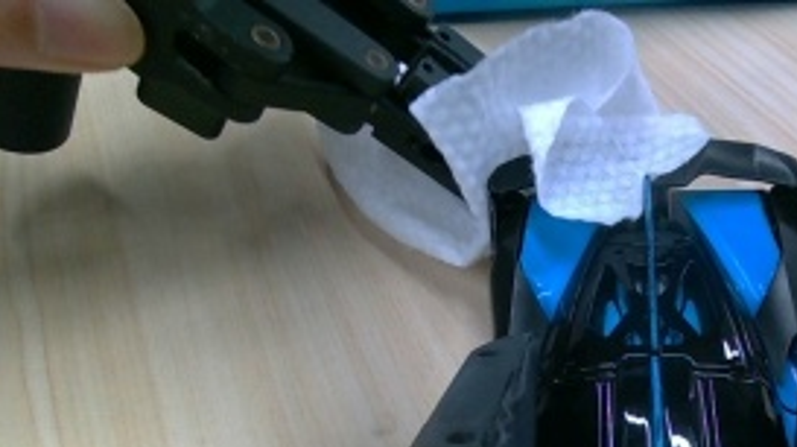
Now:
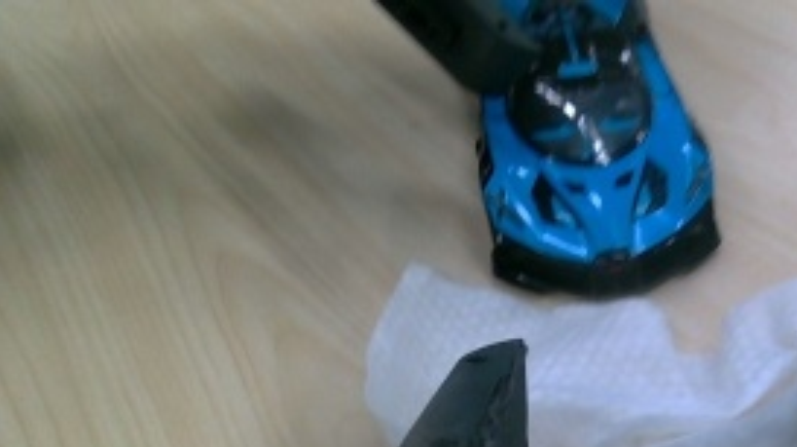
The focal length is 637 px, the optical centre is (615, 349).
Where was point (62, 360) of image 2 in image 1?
out of view
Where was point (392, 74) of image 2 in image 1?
[382, 287]
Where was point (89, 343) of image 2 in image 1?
out of view
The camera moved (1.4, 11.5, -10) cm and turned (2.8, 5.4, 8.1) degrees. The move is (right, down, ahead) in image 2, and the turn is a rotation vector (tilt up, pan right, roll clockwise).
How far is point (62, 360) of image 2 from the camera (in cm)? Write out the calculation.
Match in image 1: out of view, so can't triangulate
Estimated depth ~ 17.9 cm
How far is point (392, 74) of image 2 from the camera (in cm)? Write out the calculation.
Match in image 1: (382, 287)
Lens distortion: small
Corrected for the turn = (382, 287) rotated by (-2.8, -5.4, -8.1) degrees = (308, 355)
Parallax in y = 355 - 74 = 281 px
Pixels from centre = 355 - 349 = 6 px
Depth = (focal length * move down - pixels from centre * move ahead) / parallax = (637 * 11.5 - 6 * (-10)) / 281 = (7325.5 - (-60)) / 281 = 7385.5 / 281 = 26.3 cm
